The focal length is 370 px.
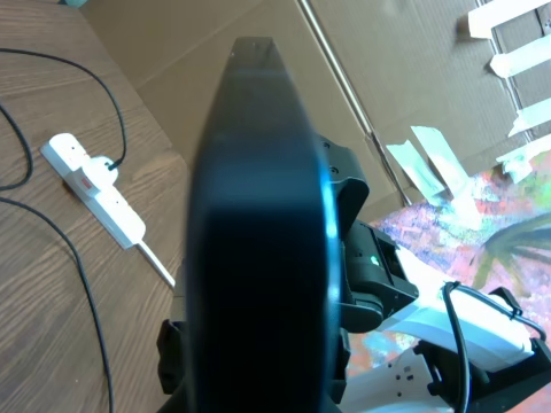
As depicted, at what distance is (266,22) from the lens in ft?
2.665

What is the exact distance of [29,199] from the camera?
480 millimetres

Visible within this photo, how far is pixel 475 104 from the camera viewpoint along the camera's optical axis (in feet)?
2.847

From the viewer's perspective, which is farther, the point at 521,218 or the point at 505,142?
the point at 521,218

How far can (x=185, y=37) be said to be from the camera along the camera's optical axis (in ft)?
2.742

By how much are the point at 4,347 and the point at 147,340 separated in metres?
0.214

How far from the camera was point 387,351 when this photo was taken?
3.500ft

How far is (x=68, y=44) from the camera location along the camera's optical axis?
2.361ft

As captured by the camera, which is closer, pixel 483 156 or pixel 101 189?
pixel 101 189

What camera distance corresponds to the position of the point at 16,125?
512mm

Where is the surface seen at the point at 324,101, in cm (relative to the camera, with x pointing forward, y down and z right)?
(88.0, -24.6, 11.3)

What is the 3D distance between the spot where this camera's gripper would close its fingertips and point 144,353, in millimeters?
516

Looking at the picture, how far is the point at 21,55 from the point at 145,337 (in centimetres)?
50.0

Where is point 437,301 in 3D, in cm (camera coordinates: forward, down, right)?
(32.0, 8.0, 13.6)

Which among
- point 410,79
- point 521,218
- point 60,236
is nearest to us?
point 60,236

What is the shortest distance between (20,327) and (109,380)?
13.4cm

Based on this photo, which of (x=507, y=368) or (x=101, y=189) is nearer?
(x=507, y=368)

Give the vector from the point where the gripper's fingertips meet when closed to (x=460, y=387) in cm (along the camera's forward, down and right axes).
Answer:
(30.4, 15.7, 20.0)

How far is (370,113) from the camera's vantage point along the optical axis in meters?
0.886

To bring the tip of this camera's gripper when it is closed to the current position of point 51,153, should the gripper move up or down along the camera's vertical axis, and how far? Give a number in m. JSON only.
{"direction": "up", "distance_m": 0.112}

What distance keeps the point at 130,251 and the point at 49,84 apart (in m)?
0.322

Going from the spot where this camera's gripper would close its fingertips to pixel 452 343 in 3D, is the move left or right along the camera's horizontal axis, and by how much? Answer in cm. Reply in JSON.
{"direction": "right", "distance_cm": 17.9}

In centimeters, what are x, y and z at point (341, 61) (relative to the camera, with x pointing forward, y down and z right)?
(84.4, -32.6, 14.7)

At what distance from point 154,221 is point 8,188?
0.919ft

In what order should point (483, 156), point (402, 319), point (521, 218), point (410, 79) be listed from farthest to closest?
point (521, 218), point (483, 156), point (410, 79), point (402, 319)

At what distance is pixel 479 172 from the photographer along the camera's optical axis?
36.64 inches

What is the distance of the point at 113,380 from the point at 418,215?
80.8 centimetres
